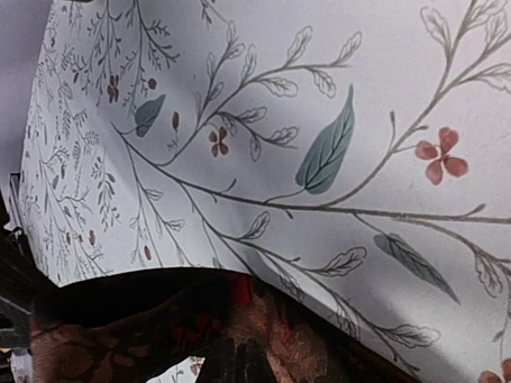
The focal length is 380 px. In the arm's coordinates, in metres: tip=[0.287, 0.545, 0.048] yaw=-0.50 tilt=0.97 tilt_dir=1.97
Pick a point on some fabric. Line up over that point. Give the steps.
Fabric: at (327, 102)
Spot straight below the gripper: (292, 331)
Offset right in the image ≈ 0.009 m
Offset up in the image ≈ 0.070 m
Image right, in the arm's axes = (cos(yaw), sin(yaw)) = (cos(-0.50), sin(-0.50)) = (0.878, -0.479)
Image up, in the arm's axes = (-sin(yaw), cos(yaw)) = (0.479, 0.878)
Move = offset right · image right + offset up · image up = 0.009 · (0.878, -0.479) + 0.070 · (0.479, 0.878) = (0.041, 0.057) m
New position = tip + move = (0.287, 0.545) + (0.041, 0.057) = (0.328, 0.602) m
Distance to move = √(0.041² + 0.057²) = 0.070 m
Lined up already (within 0.02 m)? 0.070 ≥ 0.02, so no
